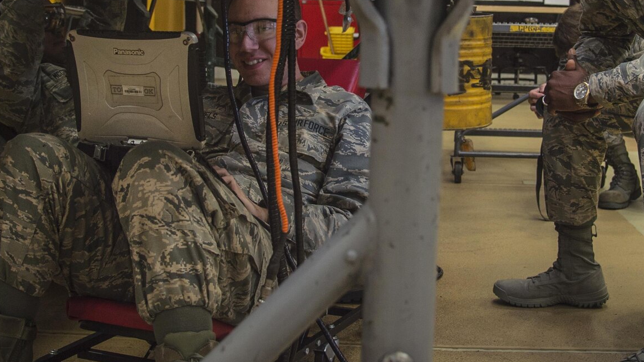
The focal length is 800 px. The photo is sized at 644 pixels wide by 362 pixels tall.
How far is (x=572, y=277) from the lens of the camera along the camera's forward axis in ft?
7.75

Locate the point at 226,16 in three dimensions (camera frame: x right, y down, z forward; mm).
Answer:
(-196, -339, 1649)

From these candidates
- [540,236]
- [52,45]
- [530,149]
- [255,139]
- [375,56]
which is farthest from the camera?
[530,149]

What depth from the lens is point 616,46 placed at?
2340 mm

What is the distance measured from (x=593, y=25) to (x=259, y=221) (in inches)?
51.9

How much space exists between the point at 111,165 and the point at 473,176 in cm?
286

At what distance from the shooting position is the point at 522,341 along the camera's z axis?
6.97ft

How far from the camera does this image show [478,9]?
21.2 feet

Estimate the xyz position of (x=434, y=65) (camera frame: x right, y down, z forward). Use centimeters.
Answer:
(12, -12, 85)

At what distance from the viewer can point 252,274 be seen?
1587 millimetres

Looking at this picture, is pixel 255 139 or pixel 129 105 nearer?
pixel 129 105

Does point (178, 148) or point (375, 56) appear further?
point (178, 148)

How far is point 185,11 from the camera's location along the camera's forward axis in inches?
231

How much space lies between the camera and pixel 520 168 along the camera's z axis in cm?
451

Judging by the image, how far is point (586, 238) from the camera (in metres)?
2.34

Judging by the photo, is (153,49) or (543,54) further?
(543,54)

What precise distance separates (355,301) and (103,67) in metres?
0.82

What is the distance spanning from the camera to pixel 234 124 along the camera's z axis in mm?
1968

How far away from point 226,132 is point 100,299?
56 cm

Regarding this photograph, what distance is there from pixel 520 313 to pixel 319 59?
0.96 metres

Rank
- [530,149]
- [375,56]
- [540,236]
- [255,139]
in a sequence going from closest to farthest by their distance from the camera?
[375,56] < [255,139] < [540,236] < [530,149]

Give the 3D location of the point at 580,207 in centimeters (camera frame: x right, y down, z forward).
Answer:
(75, 8, 231)

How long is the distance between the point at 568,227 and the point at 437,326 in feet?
1.65
